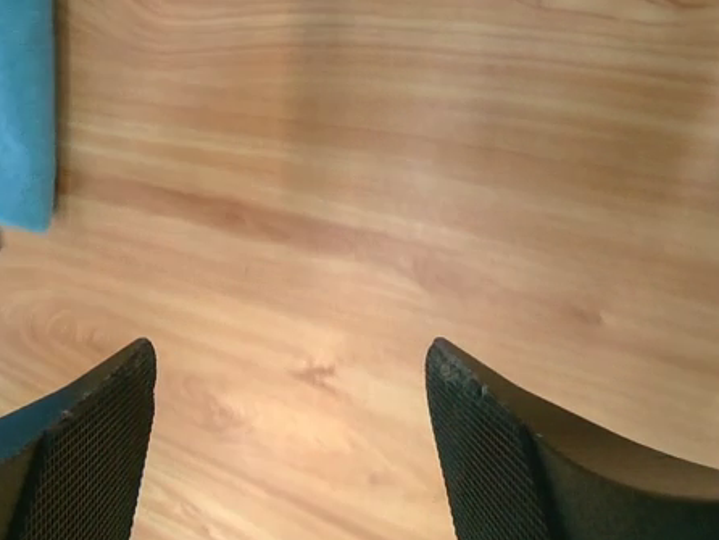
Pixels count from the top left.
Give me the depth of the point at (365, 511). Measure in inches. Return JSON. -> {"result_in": 11}
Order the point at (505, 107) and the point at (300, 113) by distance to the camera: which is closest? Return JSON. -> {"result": "point at (505, 107)"}
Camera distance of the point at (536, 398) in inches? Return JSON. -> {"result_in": 4}
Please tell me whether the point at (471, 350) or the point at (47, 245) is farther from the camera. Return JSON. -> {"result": "point at (47, 245)"}
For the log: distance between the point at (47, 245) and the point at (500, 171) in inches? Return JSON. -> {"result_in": 9}
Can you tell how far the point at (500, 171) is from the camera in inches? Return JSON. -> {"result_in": 8}
